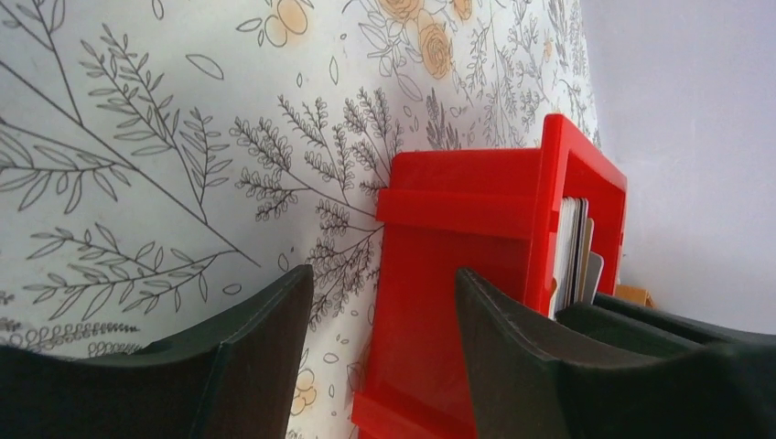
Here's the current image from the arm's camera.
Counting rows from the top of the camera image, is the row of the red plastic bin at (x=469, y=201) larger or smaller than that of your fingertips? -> The row number is smaller for the red plastic bin at (x=469, y=201).
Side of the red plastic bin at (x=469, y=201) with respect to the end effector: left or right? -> The answer is right.
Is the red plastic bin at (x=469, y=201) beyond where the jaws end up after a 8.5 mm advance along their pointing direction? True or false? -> True
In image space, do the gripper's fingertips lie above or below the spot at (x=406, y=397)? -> In the camera image, the gripper's fingertips are above the spot at (x=406, y=397).
